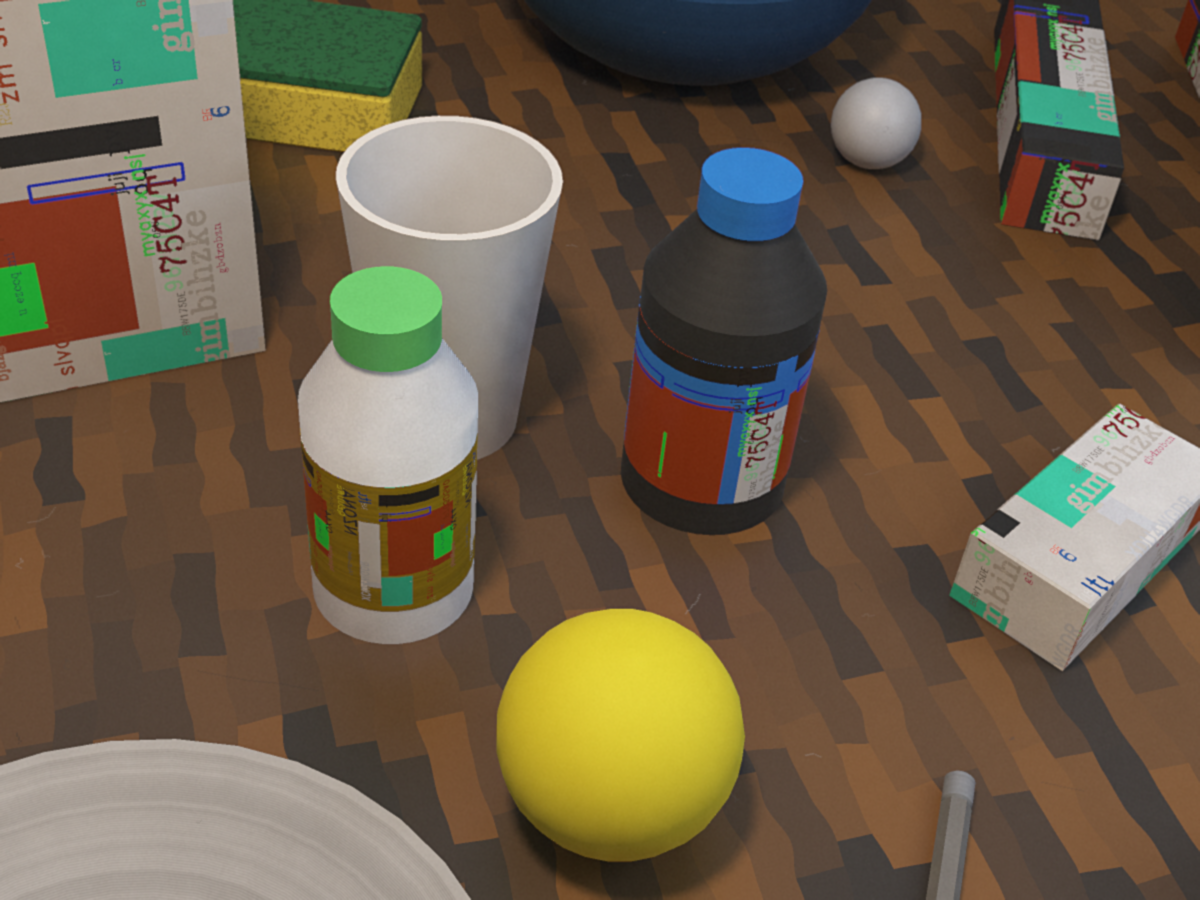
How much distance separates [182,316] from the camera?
21.42 inches

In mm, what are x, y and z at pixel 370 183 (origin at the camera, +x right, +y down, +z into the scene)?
(-75, -87, 501)

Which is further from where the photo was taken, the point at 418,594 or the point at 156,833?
the point at 418,594

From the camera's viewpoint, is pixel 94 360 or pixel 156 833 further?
pixel 94 360

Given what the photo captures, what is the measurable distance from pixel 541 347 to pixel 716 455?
0.117 m

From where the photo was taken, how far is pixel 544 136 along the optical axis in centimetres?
69.5

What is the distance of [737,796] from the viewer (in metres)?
0.440

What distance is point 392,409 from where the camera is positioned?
1.363 feet

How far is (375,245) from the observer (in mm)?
467

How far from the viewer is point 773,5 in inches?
25.96

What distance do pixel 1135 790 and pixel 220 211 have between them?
0.347 m

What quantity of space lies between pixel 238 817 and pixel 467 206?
22.2 cm

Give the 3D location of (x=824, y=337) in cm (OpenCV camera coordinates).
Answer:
(8.8, -4.4, 60.1)

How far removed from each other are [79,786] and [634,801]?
0.148m

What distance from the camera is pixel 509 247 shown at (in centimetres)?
46.6

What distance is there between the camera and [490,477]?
0.529 m

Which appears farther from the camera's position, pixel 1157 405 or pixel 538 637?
pixel 1157 405
